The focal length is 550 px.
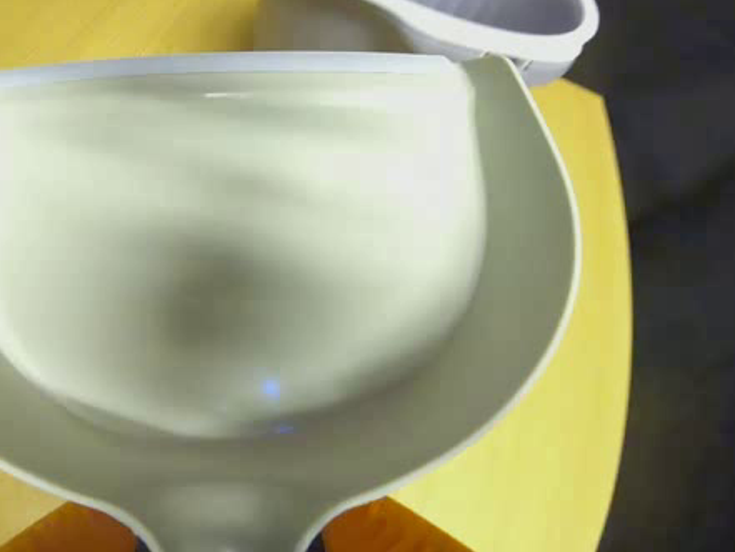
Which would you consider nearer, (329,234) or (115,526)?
(115,526)

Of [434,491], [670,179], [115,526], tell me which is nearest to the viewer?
[115,526]

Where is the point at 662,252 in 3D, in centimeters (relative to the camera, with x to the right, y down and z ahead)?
(39.6, -2.4, 63.2)

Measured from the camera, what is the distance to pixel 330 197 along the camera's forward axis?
0.577 feet

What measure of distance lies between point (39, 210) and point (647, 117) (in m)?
0.718

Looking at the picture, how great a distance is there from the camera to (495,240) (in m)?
0.177

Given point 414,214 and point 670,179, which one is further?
point 670,179

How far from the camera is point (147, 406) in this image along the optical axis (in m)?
0.149

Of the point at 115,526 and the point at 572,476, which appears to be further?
the point at 572,476

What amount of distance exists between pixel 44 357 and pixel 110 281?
0.036 m

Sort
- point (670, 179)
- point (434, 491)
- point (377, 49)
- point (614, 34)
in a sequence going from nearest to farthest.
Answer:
point (377, 49) < point (434, 491) < point (614, 34) < point (670, 179)

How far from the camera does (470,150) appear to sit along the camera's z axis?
18.5 cm

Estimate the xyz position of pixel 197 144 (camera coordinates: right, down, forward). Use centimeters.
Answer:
(-5.5, -4.9, 16.5)

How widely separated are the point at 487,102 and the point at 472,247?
0.060 metres

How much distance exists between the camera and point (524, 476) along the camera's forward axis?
39.5 cm

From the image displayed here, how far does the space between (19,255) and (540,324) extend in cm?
16.5

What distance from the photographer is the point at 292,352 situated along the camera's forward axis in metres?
0.165

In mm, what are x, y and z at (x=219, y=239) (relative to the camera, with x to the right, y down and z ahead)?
(-48, -13, 168)

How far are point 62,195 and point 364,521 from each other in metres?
0.147

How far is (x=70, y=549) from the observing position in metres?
0.087

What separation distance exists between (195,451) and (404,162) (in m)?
0.124

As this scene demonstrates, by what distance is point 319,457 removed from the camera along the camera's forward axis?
138mm

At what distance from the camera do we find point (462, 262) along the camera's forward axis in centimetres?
17.9
